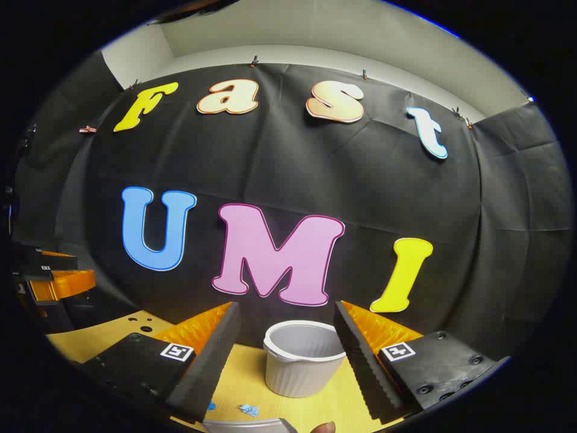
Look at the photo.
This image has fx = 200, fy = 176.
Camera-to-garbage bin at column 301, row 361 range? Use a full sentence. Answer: The garbage bin at column 301, row 361 sits about 317 mm away.
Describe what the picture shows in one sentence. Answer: A fisheye view shows a gripper's two jaws in front of a grey plastic container on a wooden surface, with colourful letters spelling "Fast UMI" on a black cloth backdrop.
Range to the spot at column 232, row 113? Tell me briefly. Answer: About 638 mm from the camera.
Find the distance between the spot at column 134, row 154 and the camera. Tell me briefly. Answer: 630 mm, roughly.
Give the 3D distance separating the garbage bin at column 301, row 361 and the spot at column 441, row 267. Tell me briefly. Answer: ~724 mm
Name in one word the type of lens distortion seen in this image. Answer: Fisheye
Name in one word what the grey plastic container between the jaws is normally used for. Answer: Storage
